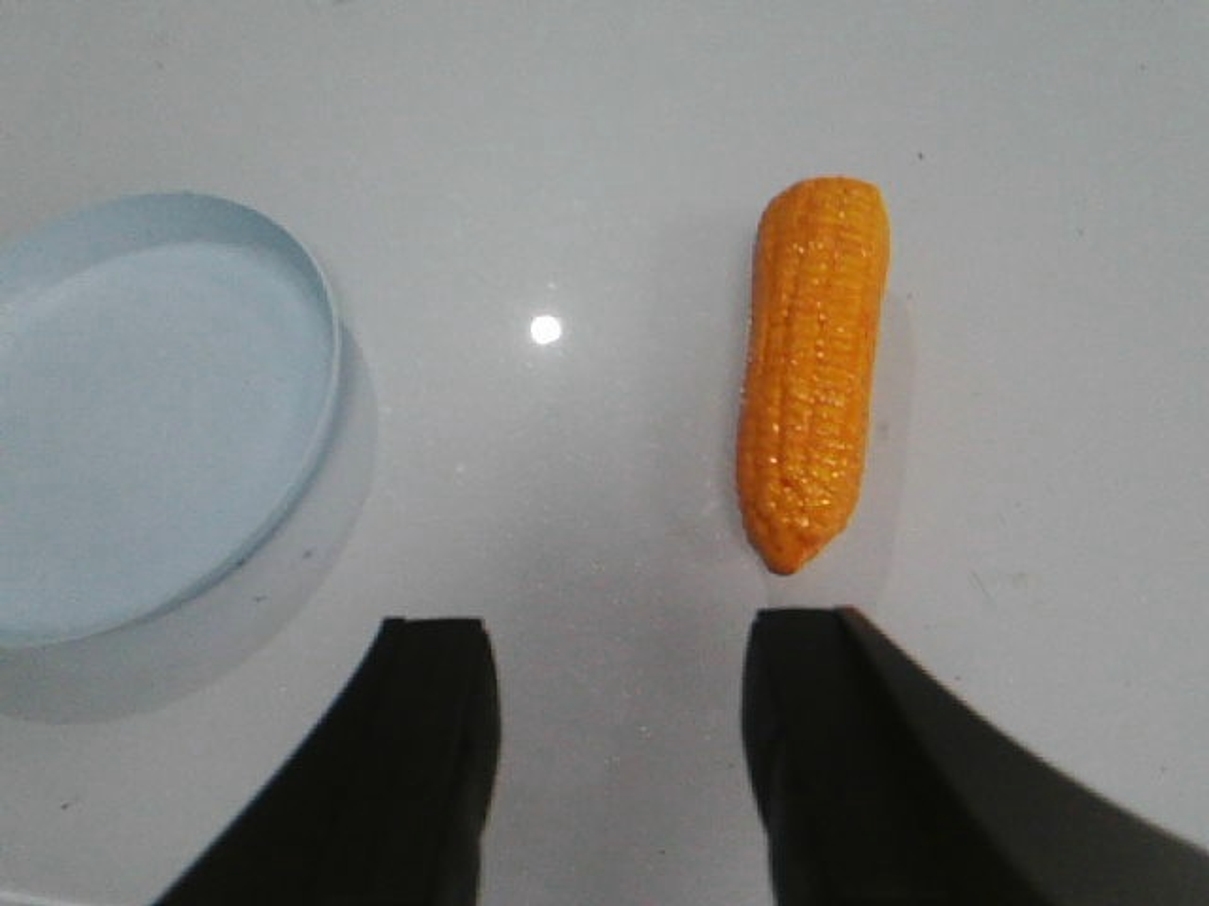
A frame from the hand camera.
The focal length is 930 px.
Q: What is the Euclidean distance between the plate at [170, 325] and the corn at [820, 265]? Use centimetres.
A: Around 25 cm
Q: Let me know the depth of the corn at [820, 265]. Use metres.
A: Around 0.29 m
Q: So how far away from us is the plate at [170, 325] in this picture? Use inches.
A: Around 15 in
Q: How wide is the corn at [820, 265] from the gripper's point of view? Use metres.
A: Around 0.04 m
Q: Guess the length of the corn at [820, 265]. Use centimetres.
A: Around 13 cm
